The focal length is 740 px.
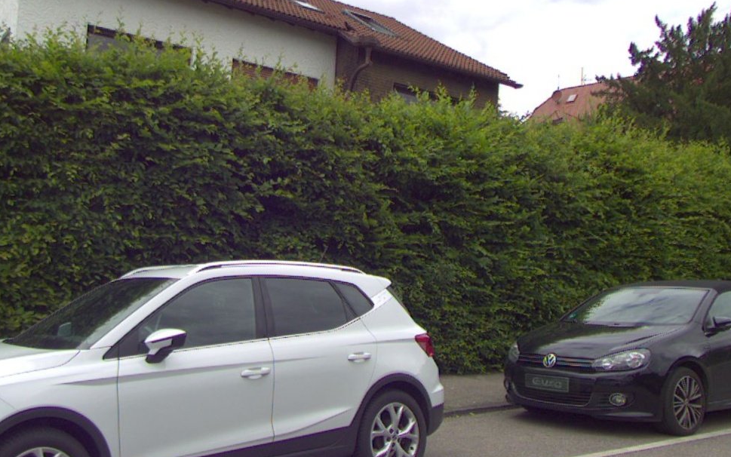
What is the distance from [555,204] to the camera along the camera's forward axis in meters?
12.7

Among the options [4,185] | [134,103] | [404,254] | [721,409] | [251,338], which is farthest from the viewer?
[404,254]

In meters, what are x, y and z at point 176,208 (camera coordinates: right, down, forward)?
(-2.18, -0.22, 8.35)

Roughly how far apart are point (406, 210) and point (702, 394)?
441 centimetres

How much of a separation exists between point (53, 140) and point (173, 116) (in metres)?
1.57

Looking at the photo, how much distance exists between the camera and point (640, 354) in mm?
7322

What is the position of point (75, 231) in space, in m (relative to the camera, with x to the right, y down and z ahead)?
(-3.11, 0.02, 7.61)

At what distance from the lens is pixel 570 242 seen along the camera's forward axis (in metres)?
13.3

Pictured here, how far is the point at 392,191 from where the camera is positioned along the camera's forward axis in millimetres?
10837

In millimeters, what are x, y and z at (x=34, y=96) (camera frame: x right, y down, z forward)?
(-3620, -1401, 7696)

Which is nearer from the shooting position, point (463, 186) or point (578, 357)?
point (578, 357)

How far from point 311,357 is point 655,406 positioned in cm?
398

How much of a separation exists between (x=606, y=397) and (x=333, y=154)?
4416 mm

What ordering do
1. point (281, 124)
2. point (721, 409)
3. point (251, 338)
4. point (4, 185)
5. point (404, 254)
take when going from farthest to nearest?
1. point (404, 254)
2. point (281, 124)
3. point (721, 409)
4. point (4, 185)
5. point (251, 338)

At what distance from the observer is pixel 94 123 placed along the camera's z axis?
7.98 m

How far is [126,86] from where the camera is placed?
8302 millimetres

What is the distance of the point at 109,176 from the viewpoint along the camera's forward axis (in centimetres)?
817

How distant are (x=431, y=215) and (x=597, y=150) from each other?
186 inches

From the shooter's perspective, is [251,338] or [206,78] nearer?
[251,338]

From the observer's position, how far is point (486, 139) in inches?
480

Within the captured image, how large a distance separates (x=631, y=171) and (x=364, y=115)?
541 cm

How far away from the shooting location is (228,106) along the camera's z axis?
9030 mm

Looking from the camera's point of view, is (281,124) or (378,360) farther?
(281,124)
